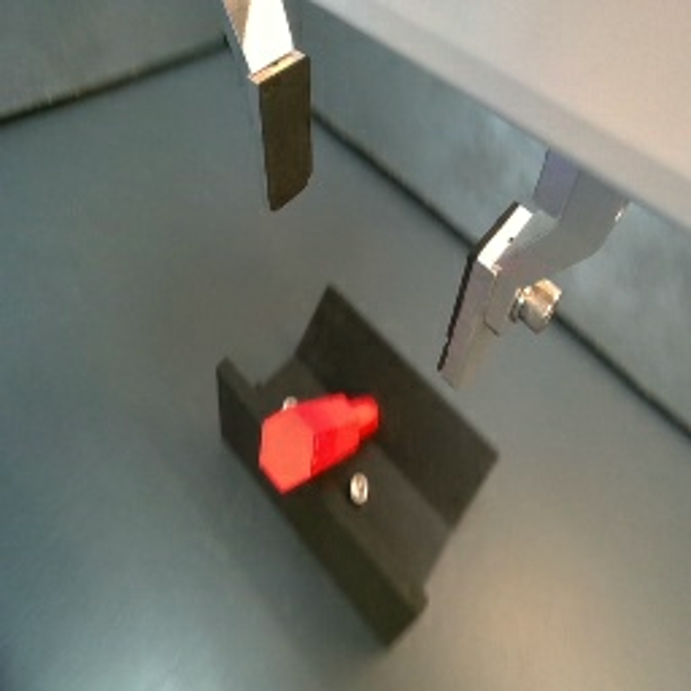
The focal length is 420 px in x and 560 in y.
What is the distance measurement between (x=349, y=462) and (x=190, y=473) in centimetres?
8.5

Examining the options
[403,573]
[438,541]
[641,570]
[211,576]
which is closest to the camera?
[403,573]

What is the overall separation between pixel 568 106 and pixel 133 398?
0.234 metres

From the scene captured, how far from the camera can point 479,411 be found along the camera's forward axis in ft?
0.903

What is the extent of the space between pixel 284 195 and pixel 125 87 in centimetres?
29.7

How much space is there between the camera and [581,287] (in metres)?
0.321

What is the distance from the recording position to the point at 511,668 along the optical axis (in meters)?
0.204

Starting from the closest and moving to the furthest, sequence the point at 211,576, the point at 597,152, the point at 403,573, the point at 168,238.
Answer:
the point at 597,152 → the point at 403,573 → the point at 211,576 → the point at 168,238

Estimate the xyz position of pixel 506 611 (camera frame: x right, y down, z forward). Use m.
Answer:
(0.087, 0.102, 0.216)

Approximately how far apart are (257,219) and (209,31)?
0.212 m

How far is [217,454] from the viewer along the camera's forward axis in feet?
0.753

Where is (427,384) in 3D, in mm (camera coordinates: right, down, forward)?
(49, 15, 229)

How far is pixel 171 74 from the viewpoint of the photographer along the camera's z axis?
405 mm

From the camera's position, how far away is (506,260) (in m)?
0.101

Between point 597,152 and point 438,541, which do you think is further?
point 438,541

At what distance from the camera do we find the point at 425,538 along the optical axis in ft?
0.721

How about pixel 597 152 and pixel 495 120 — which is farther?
pixel 495 120

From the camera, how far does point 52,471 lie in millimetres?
210

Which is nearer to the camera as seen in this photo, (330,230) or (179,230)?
(179,230)

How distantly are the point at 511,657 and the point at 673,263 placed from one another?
243 mm

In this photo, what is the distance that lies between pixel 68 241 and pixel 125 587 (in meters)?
0.184

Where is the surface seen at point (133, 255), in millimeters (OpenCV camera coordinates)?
(-139, -48, 287)

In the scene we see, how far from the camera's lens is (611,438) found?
0.284 metres
